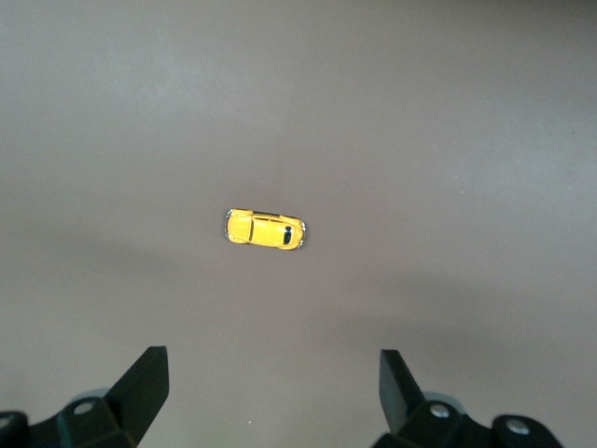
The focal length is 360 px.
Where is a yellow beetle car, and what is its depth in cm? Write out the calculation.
Pixel: (247, 226)
Edges: (225, 224), (304, 235)
Size in the image = √((304 − 225)² + (235 − 224)²) = 80 px
Actual size ≈ 11.3 cm
Depth = focal length × actual size / size in the image = 360 × 11.3 / 80 = 50.9 cm
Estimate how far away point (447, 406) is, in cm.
10.6
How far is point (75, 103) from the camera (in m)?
0.509
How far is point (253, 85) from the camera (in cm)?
49.5
